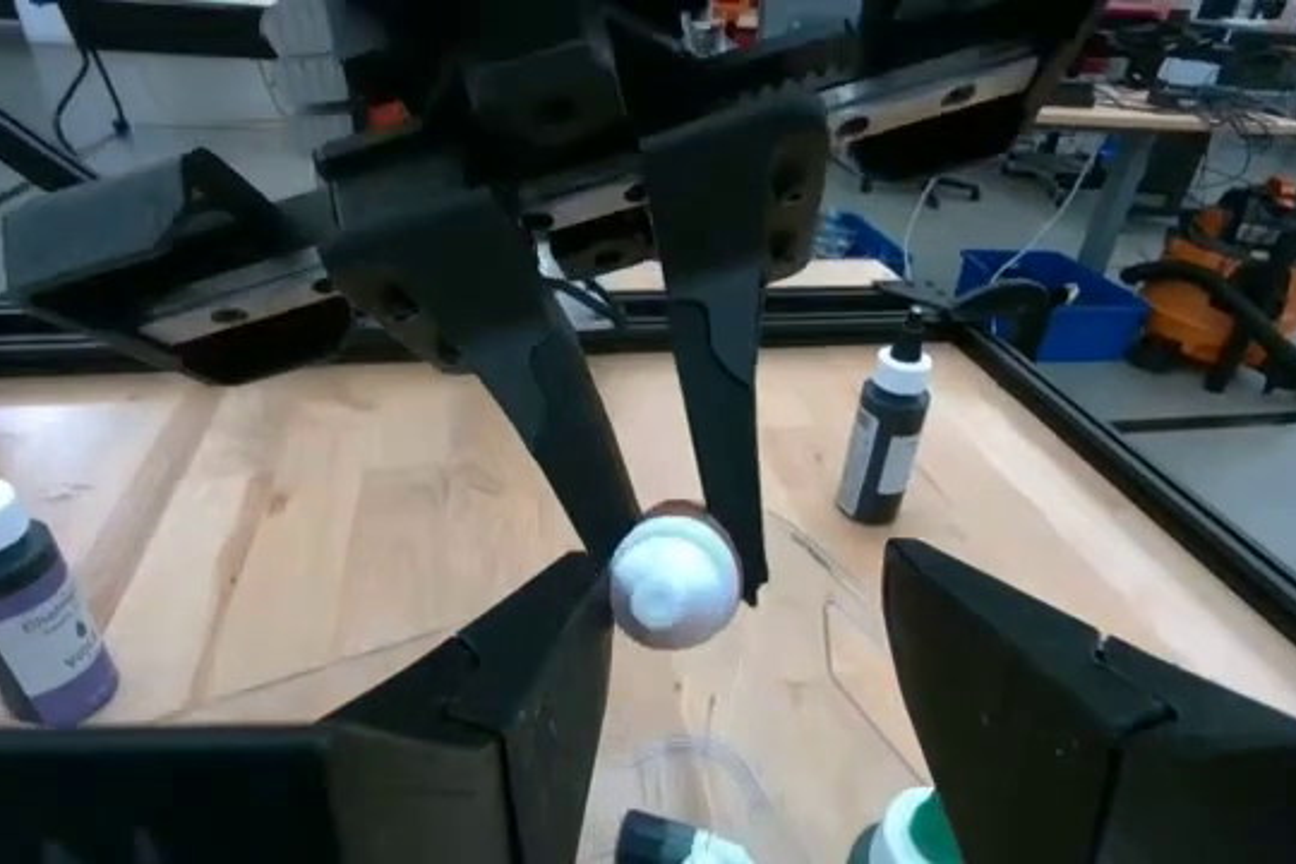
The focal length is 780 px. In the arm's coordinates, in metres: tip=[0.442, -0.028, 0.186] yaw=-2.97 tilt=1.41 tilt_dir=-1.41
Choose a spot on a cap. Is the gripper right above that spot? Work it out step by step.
Cap: pixel (673, 579)
Spot straight below the gripper: (752, 567)
Offset right in the picture ≈ -0.011 m
Offset up in the picture ≈ -0.004 m
Picture right, in the arm's axes = (cos(yaw), sin(yaw)) = (cos(-2.97), sin(-2.97)) = (-0.985, -0.171)
Picture up, in the arm's axes = (-sin(yaw), cos(yaw)) = (0.171, -0.985)
Move = offset right × picture right + offset up × picture up = -0.011 × (-0.985, -0.171) + (-0.004) × (0.171, -0.985) = (0.010, 0.006) m
New position = tip + move = (0.442, -0.028) + (0.010, 0.006) = (0.452, -0.022) m
Distance to move = √(0.010² + 0.006²) = 0.012 m
Lined up (within 0.02 m)? 0.012 < 0.02, so yes
